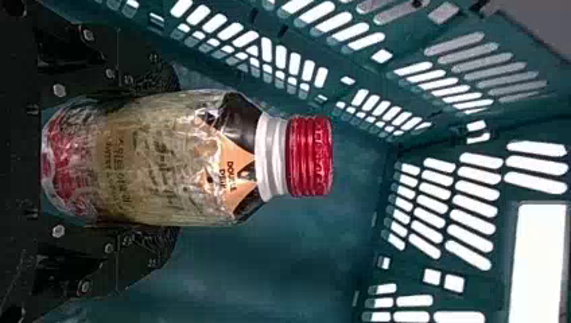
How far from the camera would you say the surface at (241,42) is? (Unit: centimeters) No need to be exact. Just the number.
25

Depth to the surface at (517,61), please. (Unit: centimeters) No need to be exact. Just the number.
18

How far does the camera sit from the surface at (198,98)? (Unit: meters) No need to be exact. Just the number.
0.13

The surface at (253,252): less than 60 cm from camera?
Yes.

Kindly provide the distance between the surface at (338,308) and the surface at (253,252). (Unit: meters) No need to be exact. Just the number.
0.12

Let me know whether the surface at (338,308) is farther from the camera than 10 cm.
Yes.

